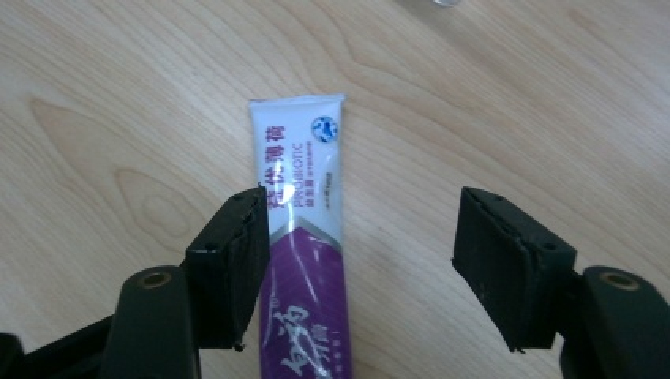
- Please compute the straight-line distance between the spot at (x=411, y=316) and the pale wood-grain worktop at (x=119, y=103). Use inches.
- 6.7 inches
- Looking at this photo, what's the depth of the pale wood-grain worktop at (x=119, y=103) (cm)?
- 16.6 centimetres
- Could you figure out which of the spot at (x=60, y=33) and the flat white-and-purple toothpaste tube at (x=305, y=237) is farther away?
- the spot at (x=60, y=33)
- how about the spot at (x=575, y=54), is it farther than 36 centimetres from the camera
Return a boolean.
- false
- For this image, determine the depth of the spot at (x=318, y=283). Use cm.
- 13.2 centimetres
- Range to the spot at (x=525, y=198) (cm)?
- 16.7 centimetres
